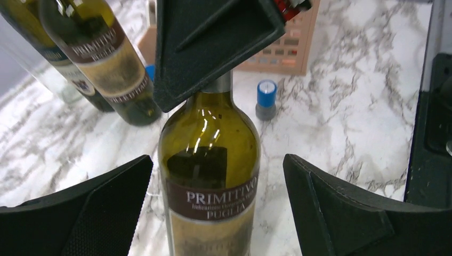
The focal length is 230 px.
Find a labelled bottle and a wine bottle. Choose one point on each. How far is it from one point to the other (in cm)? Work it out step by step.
Labelled bottle: at (19, 12), depth ≈ 26.2 cm
Wine bottle: at (209, 146), depth ≈ 13.5 cm
Gap in the image plane ≈ 27.1 cm
Depth gap = 26.2 - 13.5 = 12.7 cm
Straight-line distance = √(gap in the image plane² + depth gap²) = √(27.1² + 12.7²) = 29.9 cm
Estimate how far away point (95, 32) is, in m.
0.25
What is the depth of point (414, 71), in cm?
38.4
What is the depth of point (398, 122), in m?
0.34
